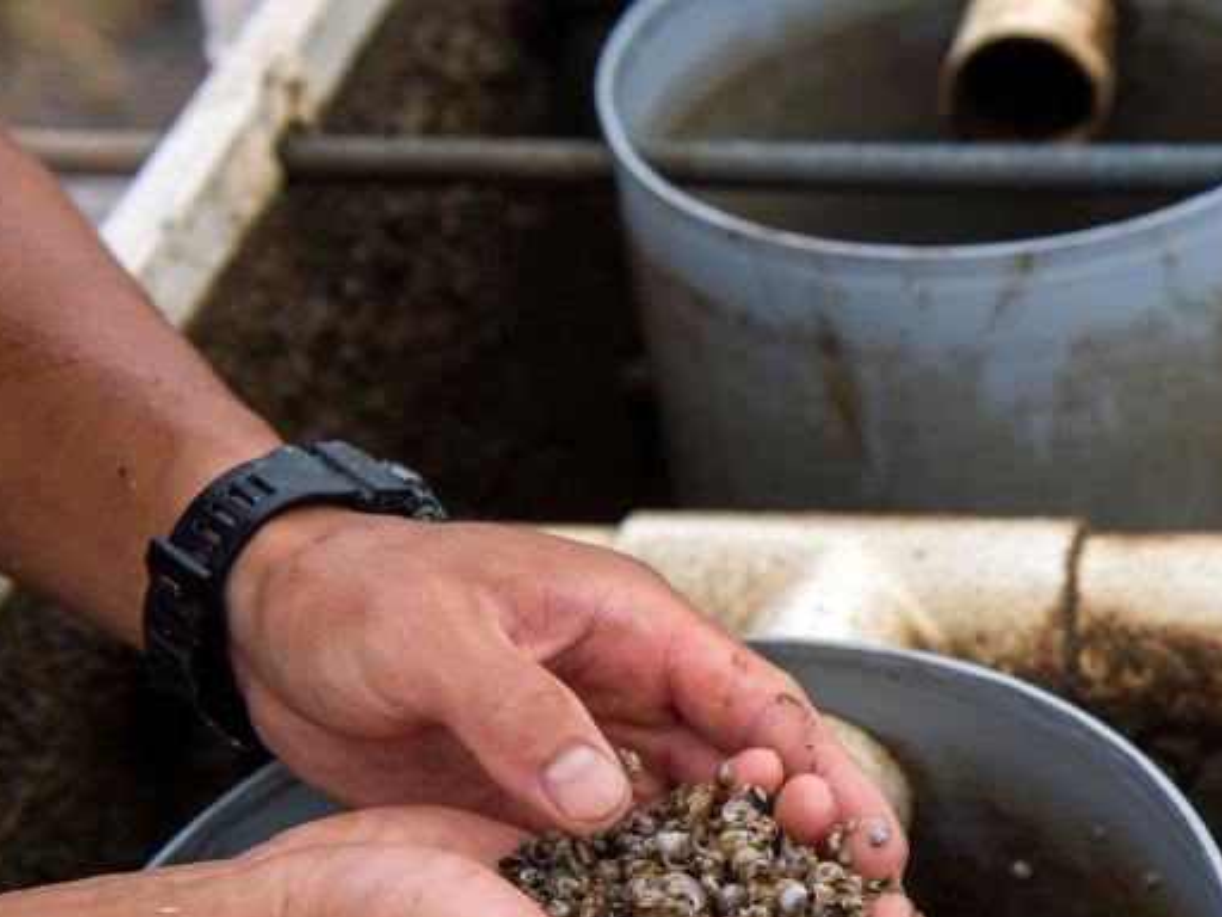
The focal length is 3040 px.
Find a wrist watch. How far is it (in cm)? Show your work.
Position in the image: (223, 543)
Opposite edges: (151, 672), (352, 447)
Size in pixels = sqrt((352 - 151)**2 + (672 - 447)**2) = 302 px
Actual size ~ 7.2 cm
Distance from the camera = focal length * actual size / size in pixels = 3040 * 7.2 / 302 = 72.5 cm
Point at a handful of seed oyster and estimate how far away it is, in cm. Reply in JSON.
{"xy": [707, 889], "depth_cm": 68.1}
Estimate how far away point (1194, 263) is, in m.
0.88
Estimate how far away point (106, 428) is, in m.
0.74
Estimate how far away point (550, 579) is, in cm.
69.6
